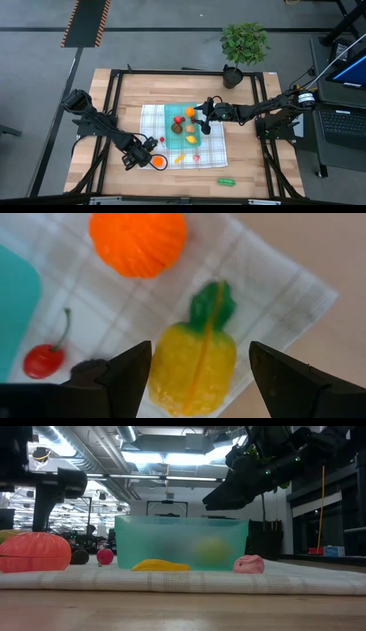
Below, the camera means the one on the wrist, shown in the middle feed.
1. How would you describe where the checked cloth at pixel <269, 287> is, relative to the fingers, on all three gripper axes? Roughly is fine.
0.04 meters right, 0.03 meters up and 0.02 meters forward.
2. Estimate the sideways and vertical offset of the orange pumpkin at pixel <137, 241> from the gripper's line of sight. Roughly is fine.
0.03 meters left and 0.06 meters up.
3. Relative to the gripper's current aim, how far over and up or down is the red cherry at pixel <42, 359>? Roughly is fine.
0.11 meters left and 0.02 meters down.
